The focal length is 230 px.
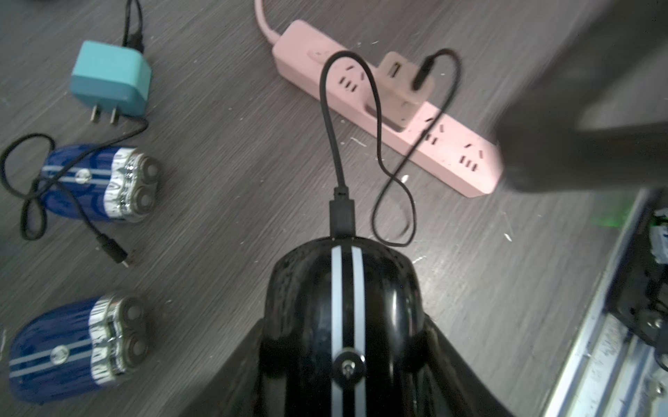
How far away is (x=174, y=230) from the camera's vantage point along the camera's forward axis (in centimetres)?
19.7

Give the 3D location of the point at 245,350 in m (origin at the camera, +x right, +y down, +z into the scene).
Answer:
(-0.030, 0.045, 0.074)

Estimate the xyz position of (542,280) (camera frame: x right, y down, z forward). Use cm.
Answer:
(19.7, 7.3, 22.8)

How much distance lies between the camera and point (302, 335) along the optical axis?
65 millimetres

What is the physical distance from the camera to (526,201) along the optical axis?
242mm

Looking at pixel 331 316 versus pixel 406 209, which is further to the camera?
pixel 406 209

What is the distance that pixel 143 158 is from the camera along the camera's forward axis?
181mm

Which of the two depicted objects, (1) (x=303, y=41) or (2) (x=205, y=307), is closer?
(2) (x=205, y=307)

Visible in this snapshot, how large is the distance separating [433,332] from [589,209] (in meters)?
0.295

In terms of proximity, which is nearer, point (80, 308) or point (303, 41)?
point (80, 308)

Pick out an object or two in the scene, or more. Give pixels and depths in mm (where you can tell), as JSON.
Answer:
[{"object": "black cable", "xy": [377, 119]}, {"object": "black electric shaver", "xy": [343, 299], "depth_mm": 66}, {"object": "black plug", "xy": [341, 211]}]

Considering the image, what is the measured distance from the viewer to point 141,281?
187mm

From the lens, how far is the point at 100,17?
0.226 metres

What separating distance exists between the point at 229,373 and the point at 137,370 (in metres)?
0.179

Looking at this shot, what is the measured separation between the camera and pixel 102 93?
0.601 ft

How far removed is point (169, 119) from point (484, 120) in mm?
317

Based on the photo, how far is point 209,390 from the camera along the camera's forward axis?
0.063m

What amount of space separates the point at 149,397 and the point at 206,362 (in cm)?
4.3
